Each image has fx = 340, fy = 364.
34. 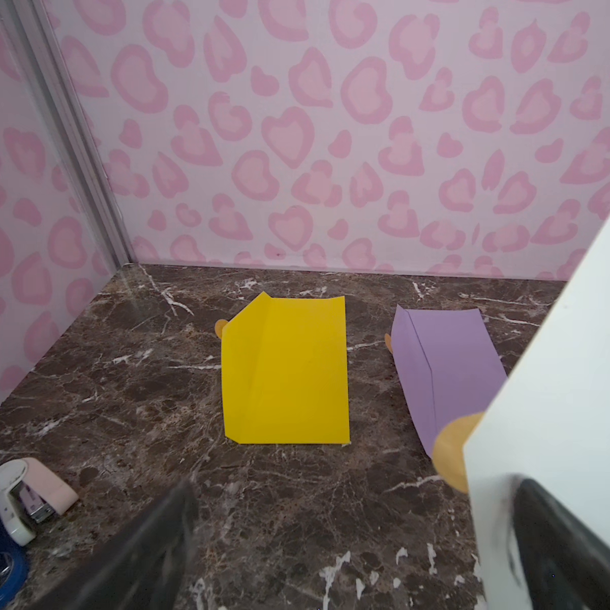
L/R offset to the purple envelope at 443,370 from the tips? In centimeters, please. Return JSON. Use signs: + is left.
{"left_cm": -11.5}
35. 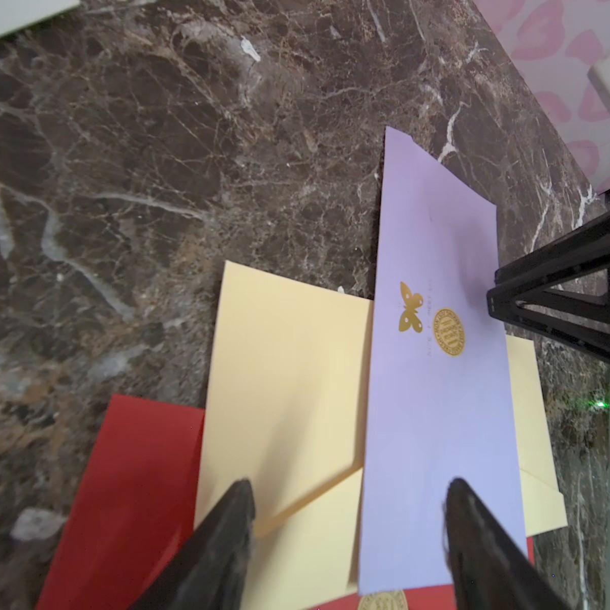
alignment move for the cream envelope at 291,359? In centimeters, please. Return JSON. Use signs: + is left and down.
{"left_cm": 2.4, "down_cm": -0.7}
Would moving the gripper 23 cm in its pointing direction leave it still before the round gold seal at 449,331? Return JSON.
{"answer": false}
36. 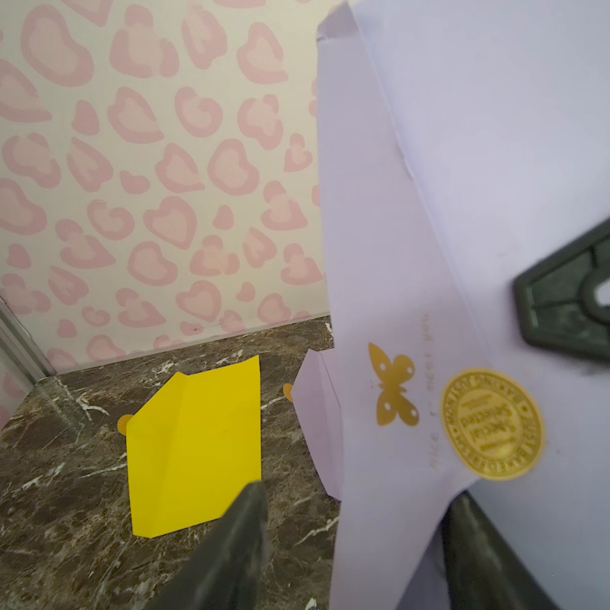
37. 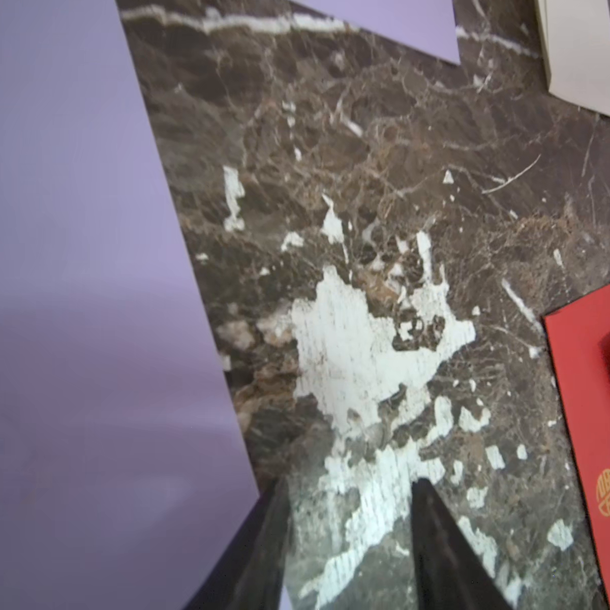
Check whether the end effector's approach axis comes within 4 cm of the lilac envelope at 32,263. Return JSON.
{"answer": false}
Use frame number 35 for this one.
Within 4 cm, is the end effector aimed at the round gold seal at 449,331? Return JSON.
{"answer": false}
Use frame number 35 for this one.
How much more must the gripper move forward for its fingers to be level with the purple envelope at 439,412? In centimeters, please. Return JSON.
{"answer_cm": 7.0}
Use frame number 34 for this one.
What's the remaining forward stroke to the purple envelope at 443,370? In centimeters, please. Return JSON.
{"answer_cm": 28.0}
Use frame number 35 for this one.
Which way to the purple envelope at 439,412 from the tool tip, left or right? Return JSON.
{"answer": "right"}
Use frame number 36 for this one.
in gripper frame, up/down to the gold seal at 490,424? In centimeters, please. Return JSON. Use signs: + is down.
{"down_cm": -2.8}
